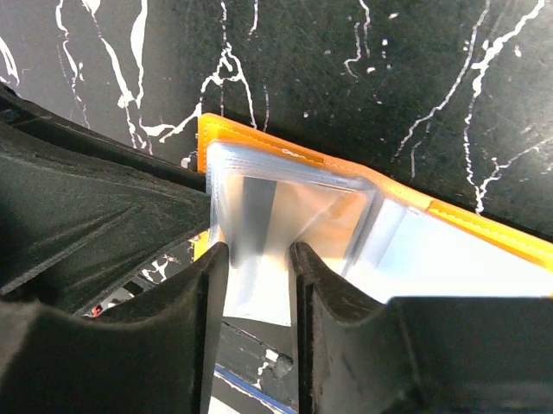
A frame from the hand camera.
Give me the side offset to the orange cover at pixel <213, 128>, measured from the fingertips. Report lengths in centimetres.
1.9 centimetres to the left
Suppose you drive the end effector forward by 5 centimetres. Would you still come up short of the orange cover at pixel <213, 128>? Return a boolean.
false
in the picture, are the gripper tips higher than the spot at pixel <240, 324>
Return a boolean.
true
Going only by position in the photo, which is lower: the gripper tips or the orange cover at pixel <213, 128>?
the gripper tips
